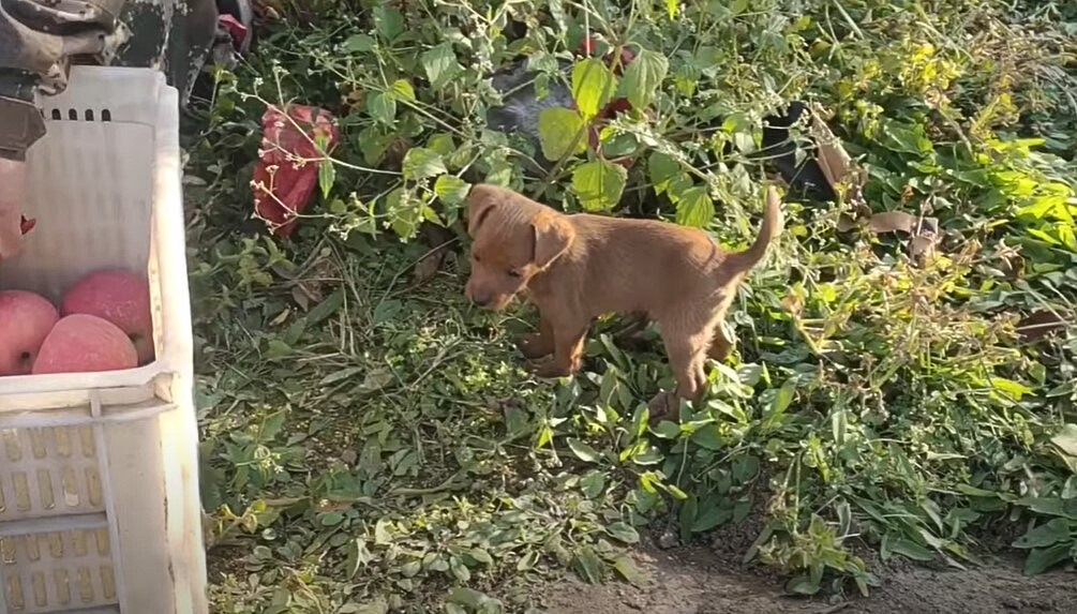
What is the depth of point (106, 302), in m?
2.162
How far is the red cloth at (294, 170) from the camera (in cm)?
293.6
